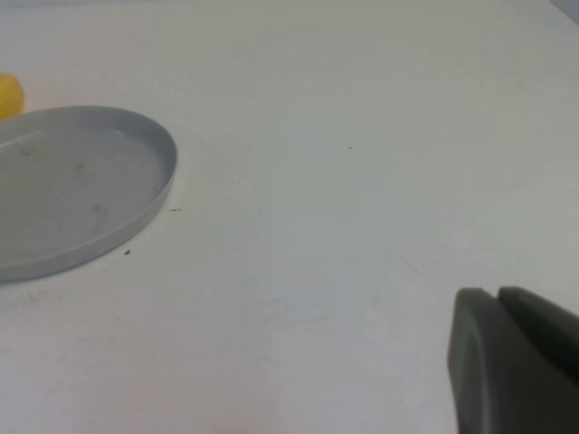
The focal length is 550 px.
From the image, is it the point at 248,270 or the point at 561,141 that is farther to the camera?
the point at 561,141

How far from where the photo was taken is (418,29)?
60.0cm

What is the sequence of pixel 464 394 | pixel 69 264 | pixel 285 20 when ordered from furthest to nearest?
pixel 285 20, pixel 69 264, pixel 464 394

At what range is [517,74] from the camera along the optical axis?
1.687ft

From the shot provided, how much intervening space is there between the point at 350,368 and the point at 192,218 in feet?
0.49

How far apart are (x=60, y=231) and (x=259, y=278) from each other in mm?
133

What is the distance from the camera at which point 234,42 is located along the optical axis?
1.894 feet

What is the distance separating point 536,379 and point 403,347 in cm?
20.7

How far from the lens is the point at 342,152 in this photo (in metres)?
0.42

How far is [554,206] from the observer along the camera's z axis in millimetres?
366

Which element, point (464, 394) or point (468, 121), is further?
point (468, 121)

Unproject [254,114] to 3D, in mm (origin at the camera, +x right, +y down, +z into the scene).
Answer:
(-28, -97, 463)

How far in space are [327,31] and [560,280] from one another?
39.1 cm

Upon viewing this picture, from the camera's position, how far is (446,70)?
52.3 centimetres

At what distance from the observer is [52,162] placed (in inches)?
16.03

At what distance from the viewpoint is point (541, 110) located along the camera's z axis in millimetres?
462

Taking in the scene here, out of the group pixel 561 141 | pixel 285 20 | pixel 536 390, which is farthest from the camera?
pixel 285 20

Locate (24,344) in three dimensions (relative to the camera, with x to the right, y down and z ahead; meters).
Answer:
(-0.135, 0.060, 0.284)

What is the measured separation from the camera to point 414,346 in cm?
28.1

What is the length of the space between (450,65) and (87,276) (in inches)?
15.34

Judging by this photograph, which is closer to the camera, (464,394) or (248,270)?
(464,394)

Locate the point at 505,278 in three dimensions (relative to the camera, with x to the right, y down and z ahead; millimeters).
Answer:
(125, 28, 317)

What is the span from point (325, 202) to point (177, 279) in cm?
11.4
